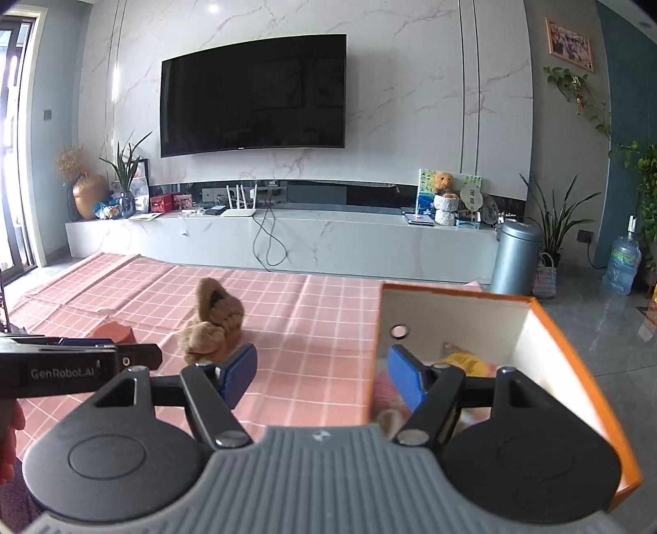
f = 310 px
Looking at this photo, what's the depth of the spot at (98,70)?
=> It's roughly 160.3 centimetres from the lens.
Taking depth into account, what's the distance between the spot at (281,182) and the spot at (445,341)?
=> roughly 161.9 centimetres
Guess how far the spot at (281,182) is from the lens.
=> It's 179.9 centimetres away.
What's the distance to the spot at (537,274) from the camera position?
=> Its depth is about 140.2 centimetres.
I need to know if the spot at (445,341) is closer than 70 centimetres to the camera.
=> yes
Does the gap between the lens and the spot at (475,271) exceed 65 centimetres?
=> yes
